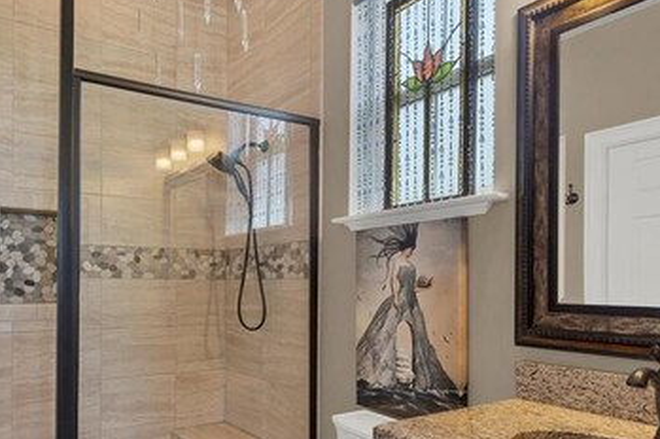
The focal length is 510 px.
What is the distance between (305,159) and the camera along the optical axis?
2.36 meters

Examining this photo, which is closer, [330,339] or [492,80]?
[492,80]

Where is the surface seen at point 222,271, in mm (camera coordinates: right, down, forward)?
(-555, 268, 2516)

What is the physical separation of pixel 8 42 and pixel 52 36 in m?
0.20

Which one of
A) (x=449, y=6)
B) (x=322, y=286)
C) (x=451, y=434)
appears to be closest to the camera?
(x=451, y=434)

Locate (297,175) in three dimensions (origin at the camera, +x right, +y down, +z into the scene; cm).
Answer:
(-17, -19, 238)

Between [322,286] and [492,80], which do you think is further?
[322,286]

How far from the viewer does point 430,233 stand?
6.06ft

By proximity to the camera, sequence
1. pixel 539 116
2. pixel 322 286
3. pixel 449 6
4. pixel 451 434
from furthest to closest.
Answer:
pixel 322 286 > pixel 449 6 > pixel 539 116 > pixel 451 434

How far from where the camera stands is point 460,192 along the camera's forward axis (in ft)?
5.87

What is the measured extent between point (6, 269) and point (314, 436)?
160 cm

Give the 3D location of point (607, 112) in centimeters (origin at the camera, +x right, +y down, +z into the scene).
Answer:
(67, -25, 148)

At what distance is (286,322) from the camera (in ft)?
7.67

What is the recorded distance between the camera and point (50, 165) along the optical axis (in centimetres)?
230

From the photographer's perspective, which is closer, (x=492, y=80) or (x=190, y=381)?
(x=492, y=80)

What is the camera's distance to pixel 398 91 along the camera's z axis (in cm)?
206

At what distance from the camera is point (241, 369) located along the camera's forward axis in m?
2.47

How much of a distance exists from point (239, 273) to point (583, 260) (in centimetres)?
152

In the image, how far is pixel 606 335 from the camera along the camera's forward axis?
139cm

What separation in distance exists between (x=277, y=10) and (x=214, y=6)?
0.47 m

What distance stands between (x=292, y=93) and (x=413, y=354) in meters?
1.36

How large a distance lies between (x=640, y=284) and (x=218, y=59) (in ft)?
7.65

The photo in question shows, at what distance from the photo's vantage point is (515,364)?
1.56m
